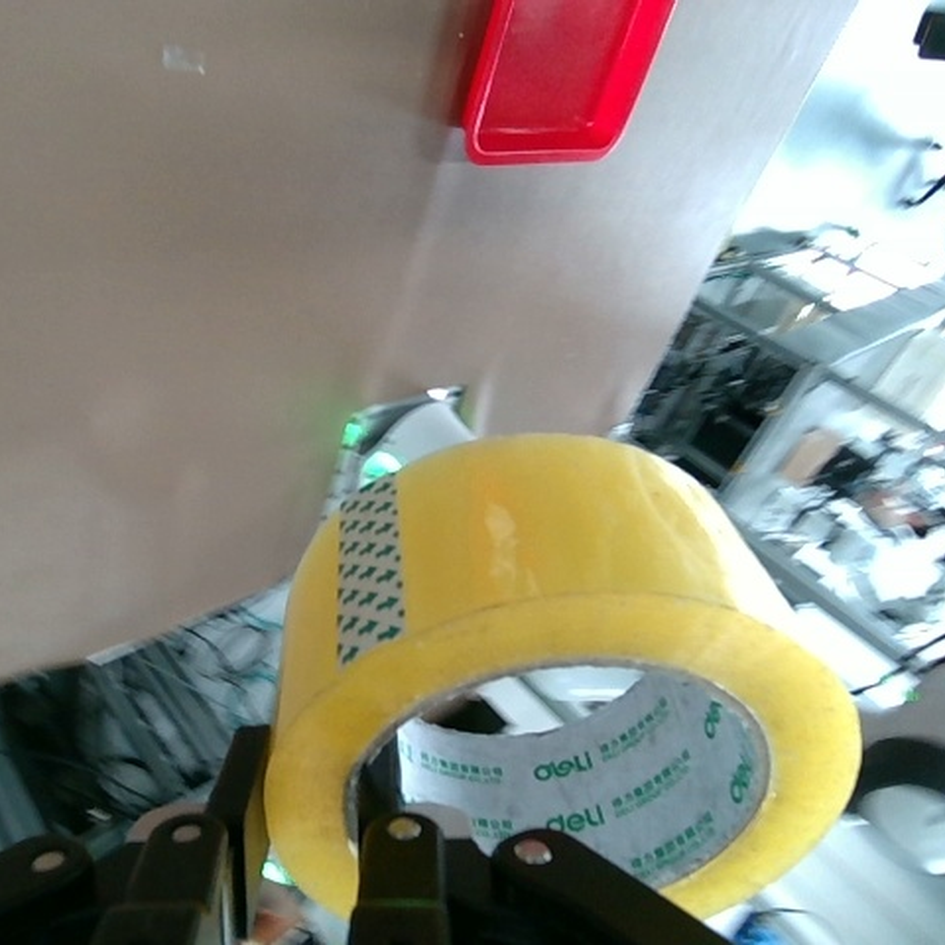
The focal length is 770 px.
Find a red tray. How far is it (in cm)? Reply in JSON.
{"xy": [562, 69], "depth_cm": 77.8}
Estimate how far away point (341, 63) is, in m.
0.609
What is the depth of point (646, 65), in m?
0.833
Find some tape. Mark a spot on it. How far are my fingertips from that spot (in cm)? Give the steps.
Where the fingertips would meet: at (316, 769), depth ≈ 16.4 cm
Tape: at (522, 552), depth ≈ 11.9 cm
Ahead = object depth - fingertip depth = 11.9 - 16.4 = -4.5 cm
Right of the fingertips ≈ 3.5 cm
Down from the fingertips ≈ -5.1 cm
Straight-line distance = sqrt(ahead^2 + right^2 + down^2) = sqrt((-4.5)^2 + 3.5^2 + (-5.1)^2) = 7.6 cm
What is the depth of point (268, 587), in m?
1.032
